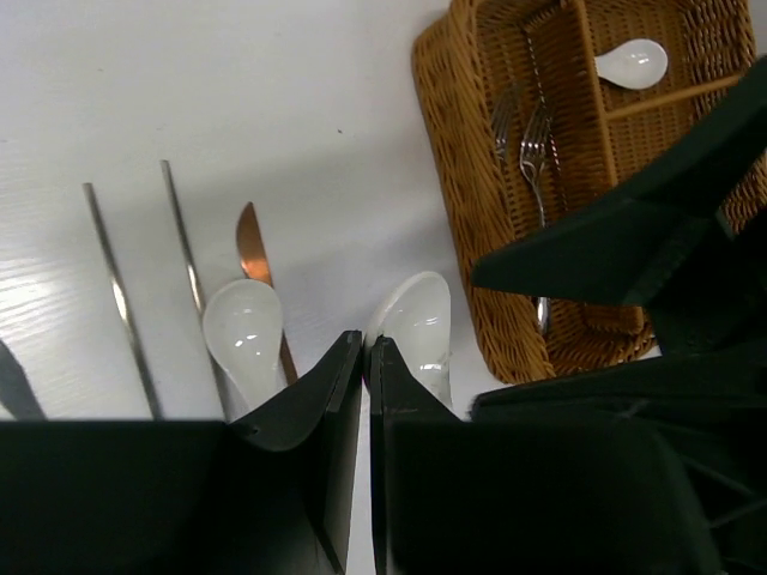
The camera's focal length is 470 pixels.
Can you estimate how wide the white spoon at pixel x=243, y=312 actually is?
4.1 cm

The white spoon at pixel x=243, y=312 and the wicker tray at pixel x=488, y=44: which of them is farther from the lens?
The wicker tray

